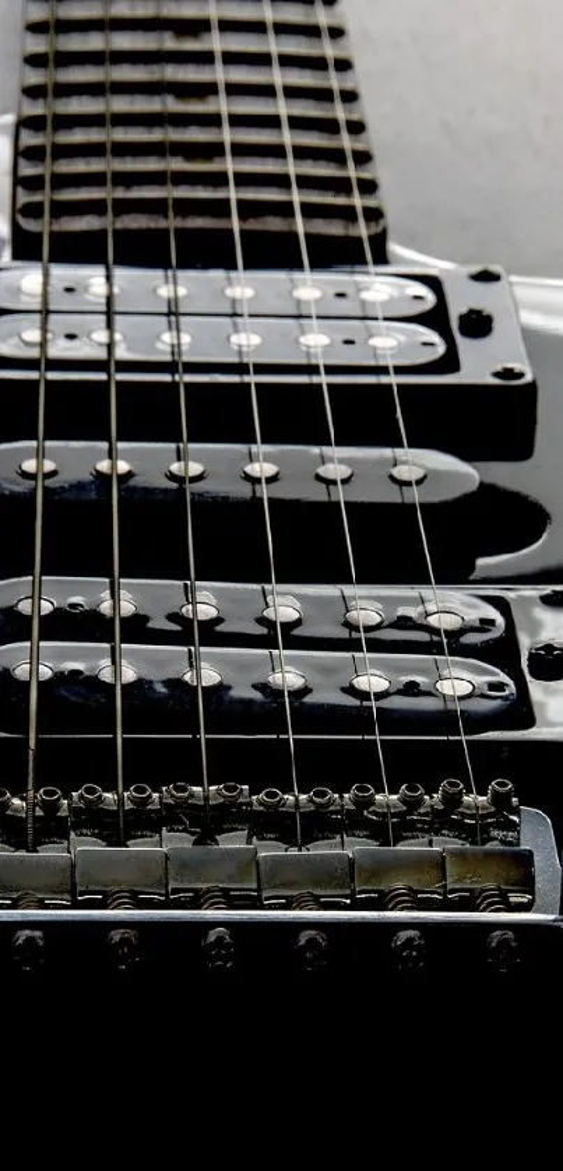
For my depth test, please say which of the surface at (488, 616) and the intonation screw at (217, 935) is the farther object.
The surface at (488, 616) is farther.

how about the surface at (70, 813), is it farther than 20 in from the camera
no

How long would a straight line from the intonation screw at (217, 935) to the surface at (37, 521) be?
4.4 in

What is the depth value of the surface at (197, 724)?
Close to 15.8 in.

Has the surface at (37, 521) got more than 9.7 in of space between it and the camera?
yes

